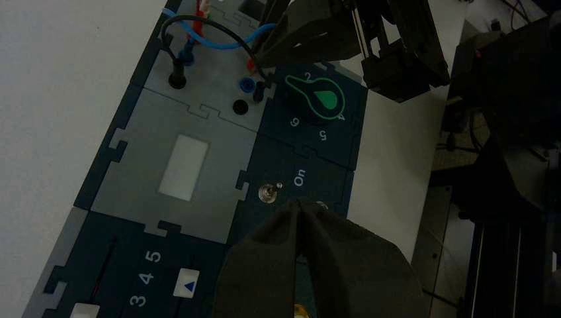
farther from camera: the spot at (440, 24) or the spot at (182, 273)?
Answer: The spot at (440, 24) is deeper.
what depth is the spot at (160, 240) at
Round it.
Answer: Looks like 21 cm.
which of the spot at (470, 261) and the spot at (332, 125) does the camera see from farther away
Answer: It's the spot at (470, 261).
What's the distance to the spot at (155, 269) from the camera position? Round it.
Answer: Looks like 20 cm.
What depth does the camera see the spot at (104, 132) at? Round it.
Answer: Somewhere near 21 cm.
